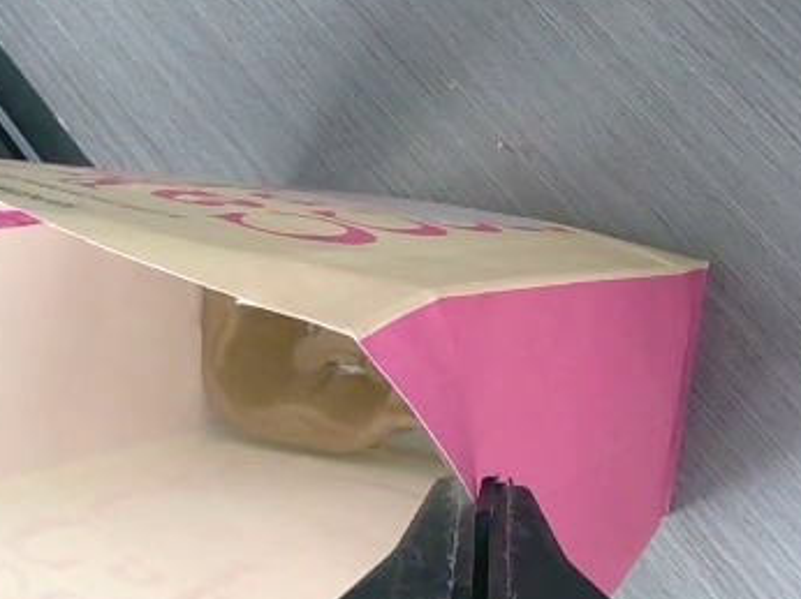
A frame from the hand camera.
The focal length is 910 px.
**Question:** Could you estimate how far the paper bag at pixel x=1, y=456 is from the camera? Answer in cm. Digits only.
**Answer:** 30.0

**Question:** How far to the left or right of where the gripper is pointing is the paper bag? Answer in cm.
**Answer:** 16.6 to the left

